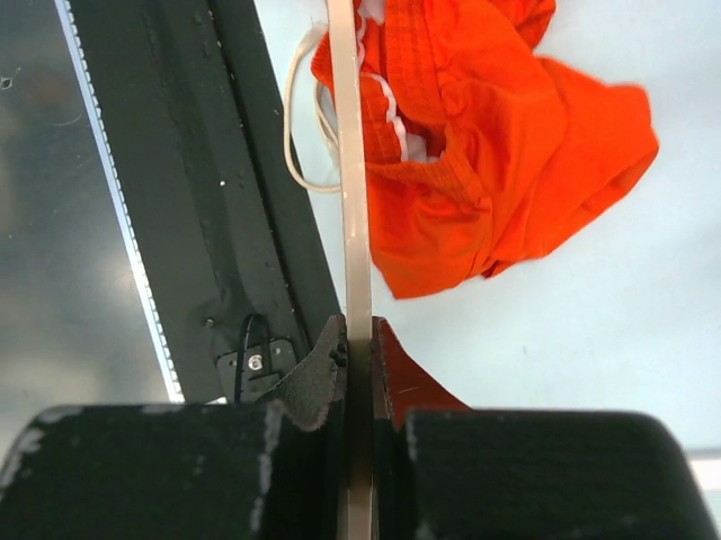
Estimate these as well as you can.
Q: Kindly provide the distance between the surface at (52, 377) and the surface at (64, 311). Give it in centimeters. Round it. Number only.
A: 6
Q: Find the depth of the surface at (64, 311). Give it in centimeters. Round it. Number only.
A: 39
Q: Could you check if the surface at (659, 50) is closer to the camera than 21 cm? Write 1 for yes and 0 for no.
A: 0
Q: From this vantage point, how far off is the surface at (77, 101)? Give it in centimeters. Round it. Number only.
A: 39
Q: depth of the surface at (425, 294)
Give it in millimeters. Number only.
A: 375
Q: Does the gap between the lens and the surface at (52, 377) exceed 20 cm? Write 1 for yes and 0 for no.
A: 1
